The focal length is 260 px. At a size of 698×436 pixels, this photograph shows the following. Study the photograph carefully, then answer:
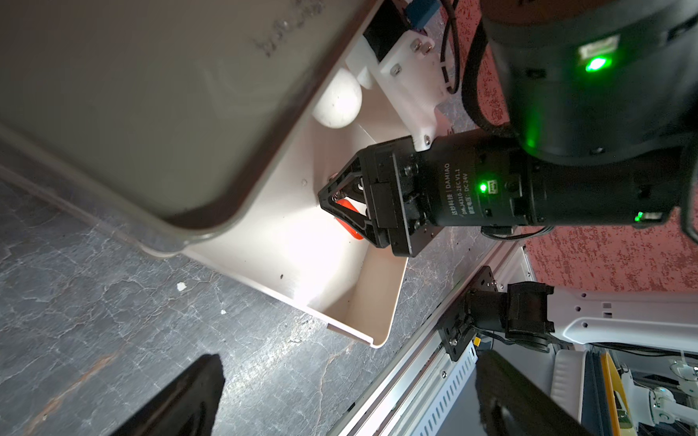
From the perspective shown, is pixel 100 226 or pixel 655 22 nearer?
pixel 655 22

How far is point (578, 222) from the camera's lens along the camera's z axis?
0.127 meters

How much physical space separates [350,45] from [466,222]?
0.110m

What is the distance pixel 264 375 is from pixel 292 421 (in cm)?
5.9

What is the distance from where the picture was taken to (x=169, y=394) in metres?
0.072

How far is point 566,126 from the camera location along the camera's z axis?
8.6 cm

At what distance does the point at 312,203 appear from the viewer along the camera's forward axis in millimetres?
241

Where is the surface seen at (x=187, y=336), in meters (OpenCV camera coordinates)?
(-0.143, 0.098, 0.236)

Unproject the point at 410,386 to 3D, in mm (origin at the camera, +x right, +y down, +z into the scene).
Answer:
(90, 231, 393)

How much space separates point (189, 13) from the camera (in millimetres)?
73

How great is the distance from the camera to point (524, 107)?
9.1cm

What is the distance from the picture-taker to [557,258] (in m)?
0.662

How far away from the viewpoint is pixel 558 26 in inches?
2.64

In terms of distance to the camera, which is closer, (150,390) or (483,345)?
(150,390)

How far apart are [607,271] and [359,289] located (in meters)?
0.664

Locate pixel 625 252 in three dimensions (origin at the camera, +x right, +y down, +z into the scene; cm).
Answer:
(58.6, 6.8, 56.7)

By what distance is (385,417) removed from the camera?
359mm

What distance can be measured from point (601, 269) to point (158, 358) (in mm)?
829

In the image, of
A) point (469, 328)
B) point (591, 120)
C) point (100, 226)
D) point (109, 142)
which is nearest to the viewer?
point (109, 142)

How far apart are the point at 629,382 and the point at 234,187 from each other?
5.031ft

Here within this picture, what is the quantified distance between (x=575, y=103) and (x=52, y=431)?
13.21 inches

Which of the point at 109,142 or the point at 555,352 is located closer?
the point at 109,142

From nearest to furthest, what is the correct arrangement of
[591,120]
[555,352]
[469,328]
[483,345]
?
[591,120], [469,328], [483,345], [555,352]
